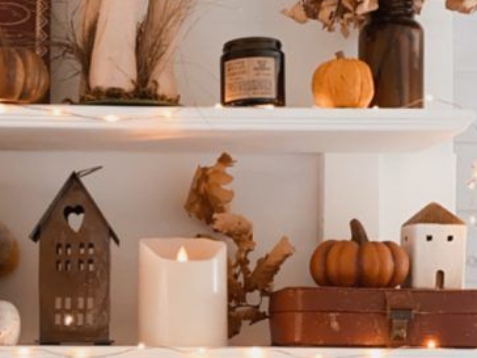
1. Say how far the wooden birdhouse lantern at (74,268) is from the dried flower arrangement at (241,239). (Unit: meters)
Around 0.20 m.
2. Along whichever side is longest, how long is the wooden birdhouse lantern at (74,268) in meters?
Around 0.17 m.
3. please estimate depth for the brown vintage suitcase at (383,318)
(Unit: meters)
Around 1.33 m.
